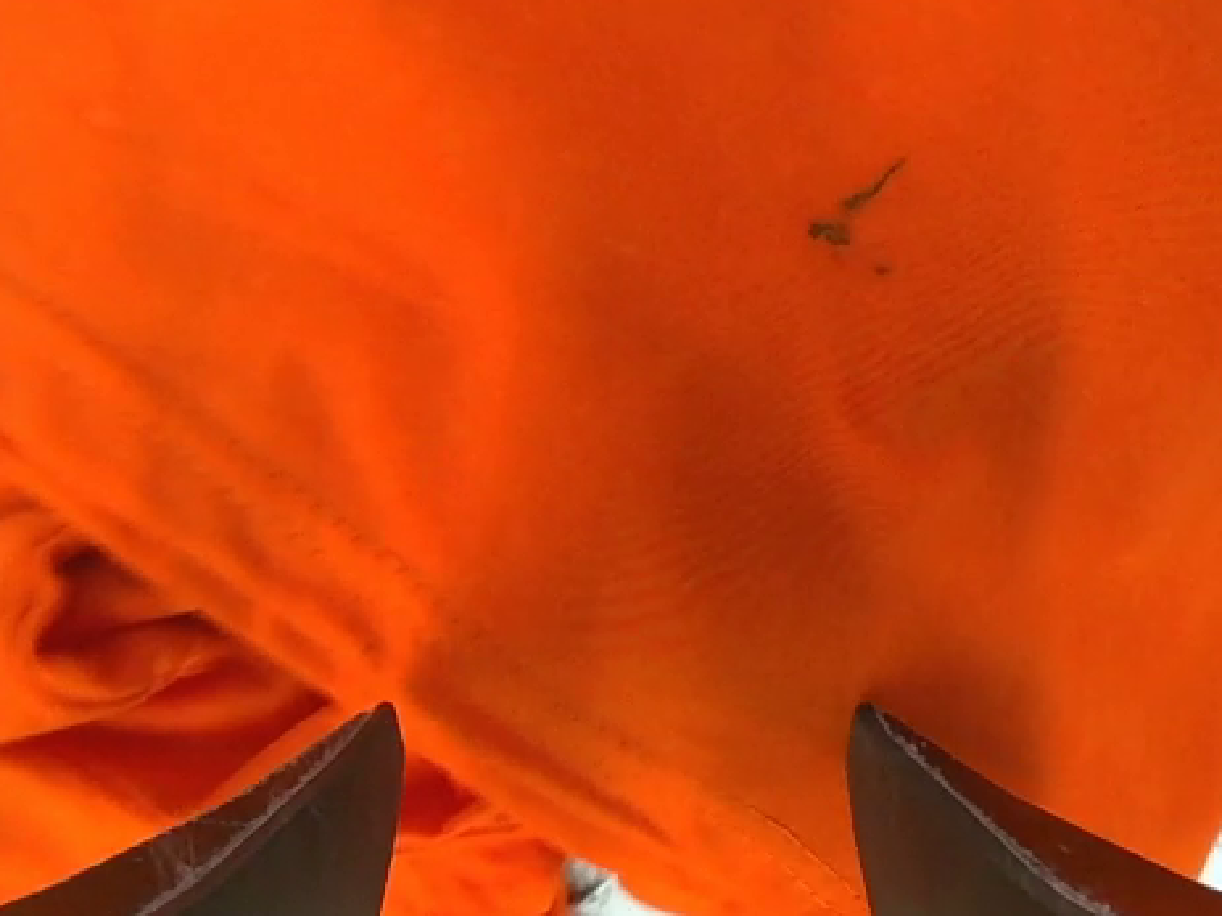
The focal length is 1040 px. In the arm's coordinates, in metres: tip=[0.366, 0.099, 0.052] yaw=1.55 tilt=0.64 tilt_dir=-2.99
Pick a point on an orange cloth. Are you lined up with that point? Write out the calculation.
Orange cloth: at (613, 368)
Where the gripper would land if lowered straight down: (625, 727)
Gap right in the picture: about -0.002 m
Gap up in the picture: about 0.052 m
Picture right, in the arm's axes = (cos(yaw), sin(yaw)) = (cos(1.55), sin(1.55)) = (0.021, 1.000)
Picture up, in the arm's axes = (-sin(yaw), cos(yaw)) = (-1.000, 0.021)
Move = gap right * picture right + gap up * picture up = -0.002 * (0.021, 1.000) + 0.052 * (-1.000, 0.021) = (-0.052, -0.001) m
Goal = tip + move = (0.366, 0.099) + (-0.052, -0.001) = (0.314, 0.098) m
Distance to move = sqrt((-0.052)^2 + (-0.001)^2) = 0.052 m
Lined up (within 0.02 m)? 0.052 >= 0.02, so no
